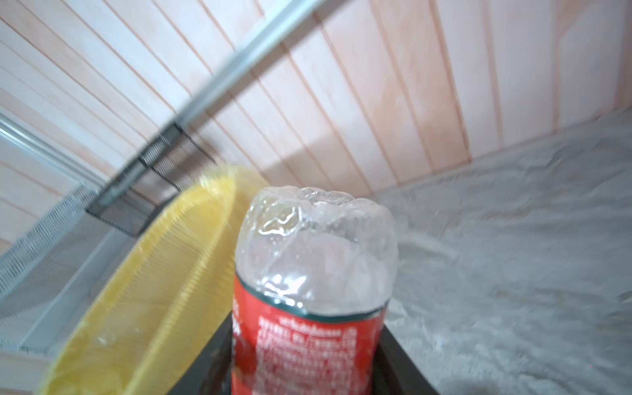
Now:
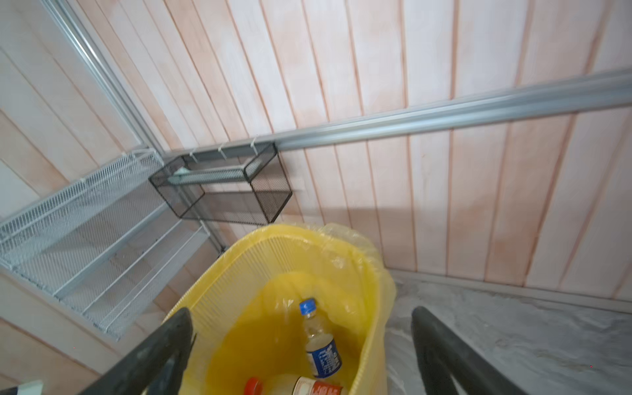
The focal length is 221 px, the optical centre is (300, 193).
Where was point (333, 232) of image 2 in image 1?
[214, 174]
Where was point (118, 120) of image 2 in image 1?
[45, 168]
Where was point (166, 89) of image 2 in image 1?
[69, 117]
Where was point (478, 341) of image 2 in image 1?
[431, 230]
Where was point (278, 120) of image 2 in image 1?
[174, 99]
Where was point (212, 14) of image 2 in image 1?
[56, 17]
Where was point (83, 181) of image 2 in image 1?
[25, 237]
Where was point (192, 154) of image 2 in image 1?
[123, 172]
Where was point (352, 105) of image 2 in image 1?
[223, 47]
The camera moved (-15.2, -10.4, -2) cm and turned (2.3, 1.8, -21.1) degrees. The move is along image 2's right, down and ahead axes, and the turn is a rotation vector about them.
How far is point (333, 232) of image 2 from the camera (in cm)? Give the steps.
Same point in image 1: (214, 174)
Lens distortion: small
Corrected for the turn = (214, 174) rotated by (-2.3, -1.8, 21.1) degrees = (218, 151)
Shift in x = 218 - 333 = -115 px
Pixels from centre = 218 - 300 = -82 px
Depth = (focal length · move right - pixels from centre · move ahead) / shift = (221 · (-15.2) - (-82) · (-2)) / (-115) = (-3359.2 - 164) / (-115) = -3523.2 / (-115) = 30.6 cm
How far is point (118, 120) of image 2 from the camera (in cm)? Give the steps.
Same point in image 1: (45, 168)
Lens distortion: small
Corrected for the turn = (45, 168) rotated by (-2.3, -1.8, 21.1) degrees = (57, 83)
Shift in x = 57 - 118 = -61 px
Pixels from centre = 57 - 300 = -243 px
Depth = (focal length · move right - pixels from centre · move ahead) / shift = (221 · (-15.2) - (-243) · (-2)) / (-61) = (-3359.2 - 486) / (-61) = -3845.2 / (-61) = 63.0 cm
